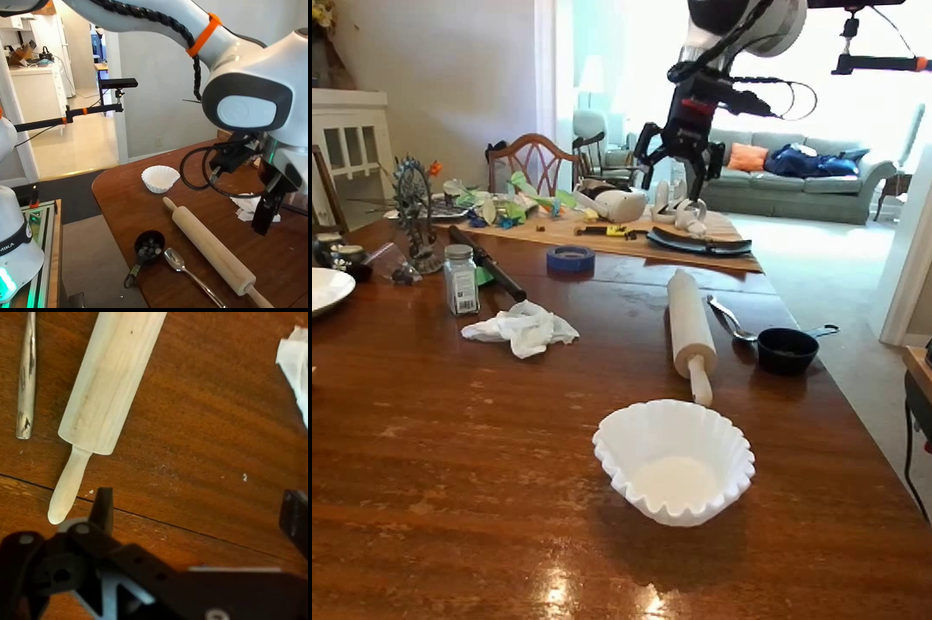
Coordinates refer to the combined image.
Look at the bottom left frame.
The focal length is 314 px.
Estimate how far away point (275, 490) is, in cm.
41.6
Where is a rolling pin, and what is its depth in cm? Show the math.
Location: (115, 385)
Endpoints: (68, 402), (123, 423)
Size in pixels = sqrt((123 - 68)^2 + (423 - 402)^2) = 59 px
Physical size: about 6.0 cm
Distance from the camera = focal length * physical size / size in pixels = 314 * 6.0 / 59 = 31.9 cm
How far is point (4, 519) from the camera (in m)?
0.350
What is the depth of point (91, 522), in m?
0.124
